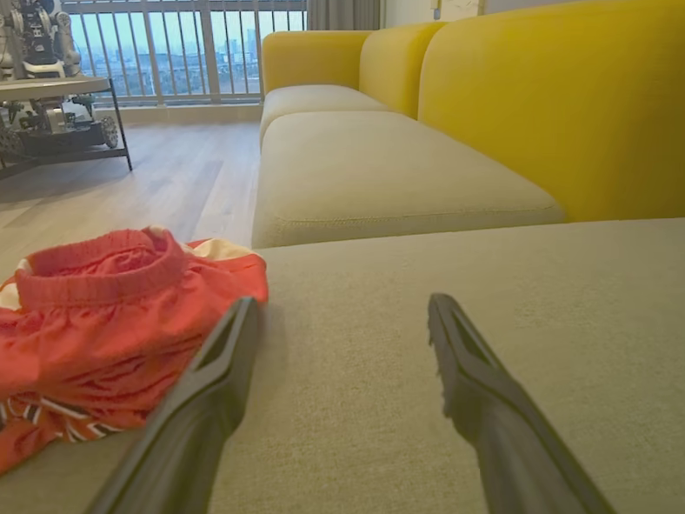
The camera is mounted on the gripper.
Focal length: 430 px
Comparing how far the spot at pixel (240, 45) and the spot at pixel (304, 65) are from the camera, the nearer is the spot at pixel (304, 65).
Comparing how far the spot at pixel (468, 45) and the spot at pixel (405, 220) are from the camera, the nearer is the spot at pixel (405, 220).
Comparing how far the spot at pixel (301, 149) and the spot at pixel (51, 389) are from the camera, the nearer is the spot at pixel (51, 389).
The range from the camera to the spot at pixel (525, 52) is 0.963 m.
